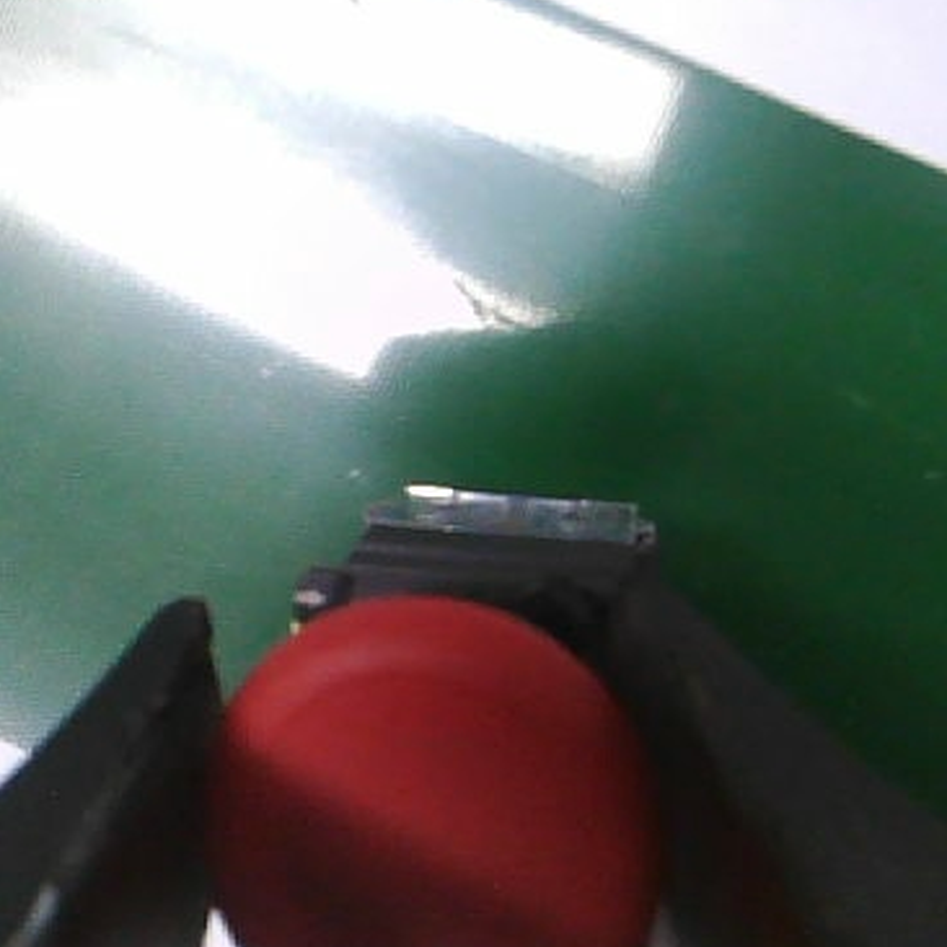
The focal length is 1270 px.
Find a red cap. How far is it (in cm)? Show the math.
Location: (438, 803)
Edges: (213, 795), (650, 795)
Size in pixels = 650 - 213 = 437 px
Real size: about 3.3 cm
Depth = focal length * real size / size in pixels = 1270 * 3.3 / 437 = 9.6 cm
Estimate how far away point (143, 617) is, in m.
0.216
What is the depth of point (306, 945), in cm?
9.3
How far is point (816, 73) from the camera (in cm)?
27.8
